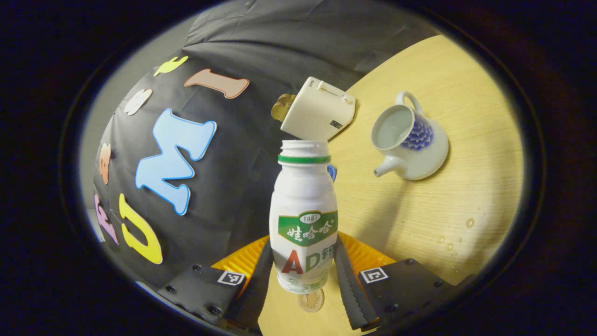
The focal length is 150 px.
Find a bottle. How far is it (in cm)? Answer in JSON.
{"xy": [303, 210], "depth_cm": 8.8}
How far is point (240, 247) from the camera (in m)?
0.458
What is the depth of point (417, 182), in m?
0.164
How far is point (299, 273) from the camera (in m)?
0.100
